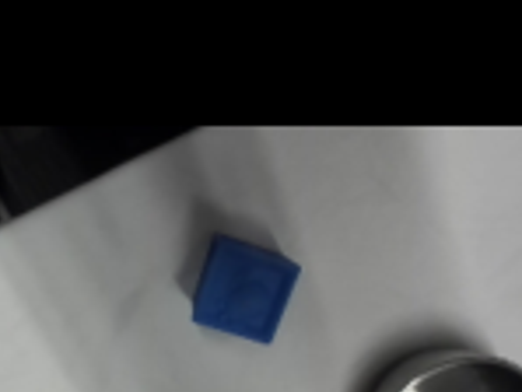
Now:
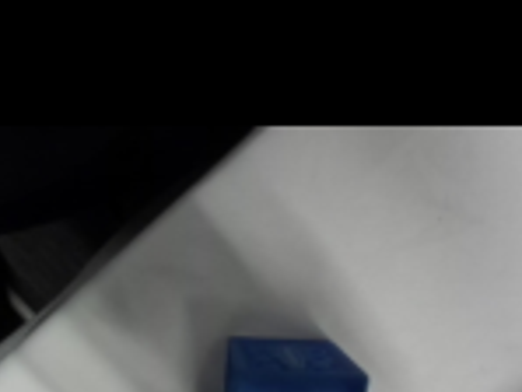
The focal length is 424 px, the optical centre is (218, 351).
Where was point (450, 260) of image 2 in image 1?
[371, 221]
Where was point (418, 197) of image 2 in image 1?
[362, 171]
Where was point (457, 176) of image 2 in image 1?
[389, 164]
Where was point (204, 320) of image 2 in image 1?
[201, 216]
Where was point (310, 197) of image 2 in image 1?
[293, 150]
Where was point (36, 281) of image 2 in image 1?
[25, 195]
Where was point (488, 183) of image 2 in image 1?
[407, 175]
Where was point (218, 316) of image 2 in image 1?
[212, 216]
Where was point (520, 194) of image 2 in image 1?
[424, 188]
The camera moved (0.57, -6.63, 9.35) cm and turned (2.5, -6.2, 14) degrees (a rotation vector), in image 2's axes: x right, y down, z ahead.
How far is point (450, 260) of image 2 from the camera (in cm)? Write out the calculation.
Same point in image 1: (371, 221)
Lens distortion: small
With the camera's turn undone = (371, 221) rotated by (-2.5, 6.2, -14) degrees = (386, 196)
Shift in x = 386 - 450 = -64 px
Pixels from centre = 386 - 218 = 168 px
Depth = (focal length * move right - pixels from centre * move ahead) / shift = (424 * 0.57 - 168 * 9.35) / (-64) = (241.68 - 1570.8) / (-64) = -1329.12 / (-64) = 20.8 cm
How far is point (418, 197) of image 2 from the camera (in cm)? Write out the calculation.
Same point in image 1: (362, 171)
Lens distortion: small
With the camera's turn undone = (362, 171) rotated by (-2.5, 6.2, -14) degrees = (364, 151)
Shift in x = 364 - 418 = -54 px
Pixels from centre = 364 - 218 = 146 px
Depth = (focal length * move right - pixels from centre * move ahead) / shift = (424 * 0.57 - 146 * 9.35) / (-54) = (241.68 - 1365.1) / (-54) = -1123.42 / (-54) = 20.8 cm
